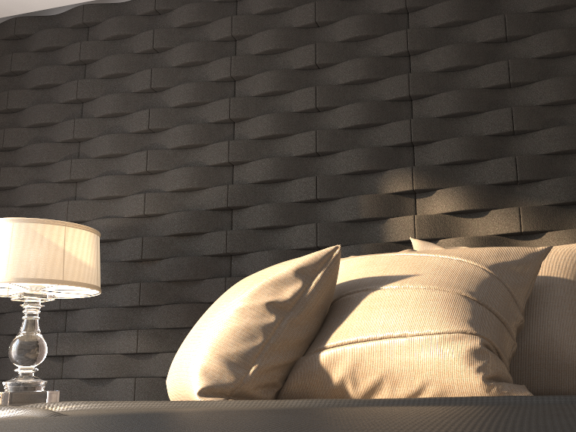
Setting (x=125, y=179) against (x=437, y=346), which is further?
(x=125, y=179)

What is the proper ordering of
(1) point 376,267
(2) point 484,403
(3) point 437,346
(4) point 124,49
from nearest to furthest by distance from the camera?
(2) point 484,403, (3) point 437,346, (1) point 376,267, (4) point 124,49

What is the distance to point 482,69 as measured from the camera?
2606 millimetres

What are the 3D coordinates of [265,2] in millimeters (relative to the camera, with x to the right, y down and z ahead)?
(-98, -958, 3024)

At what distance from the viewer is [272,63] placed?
2.98m

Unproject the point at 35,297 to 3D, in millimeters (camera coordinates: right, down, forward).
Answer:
(-896, 292, 2479)

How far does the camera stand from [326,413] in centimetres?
100

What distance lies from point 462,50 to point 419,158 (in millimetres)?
470

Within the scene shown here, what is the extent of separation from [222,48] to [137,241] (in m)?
0.95

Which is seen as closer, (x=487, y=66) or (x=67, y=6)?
(x=487, y=66)

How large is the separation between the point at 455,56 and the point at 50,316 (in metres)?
2.10

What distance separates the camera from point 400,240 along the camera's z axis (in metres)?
2.57

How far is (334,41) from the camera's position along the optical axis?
9.42ft

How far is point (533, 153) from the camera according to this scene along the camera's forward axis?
247cm

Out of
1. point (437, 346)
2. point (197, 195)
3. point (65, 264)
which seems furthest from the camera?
point (197, 195)

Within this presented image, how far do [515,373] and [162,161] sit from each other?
75.8 inches

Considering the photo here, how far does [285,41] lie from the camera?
2947mm

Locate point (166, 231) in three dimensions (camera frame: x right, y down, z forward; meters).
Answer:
(-0.52, 0.07, 2.96)

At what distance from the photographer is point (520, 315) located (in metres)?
1.54

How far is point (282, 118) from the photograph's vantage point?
2865 mm

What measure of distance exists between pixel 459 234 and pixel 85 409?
1.61m

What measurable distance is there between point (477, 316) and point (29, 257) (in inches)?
62.1

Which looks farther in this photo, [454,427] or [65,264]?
[65,264]
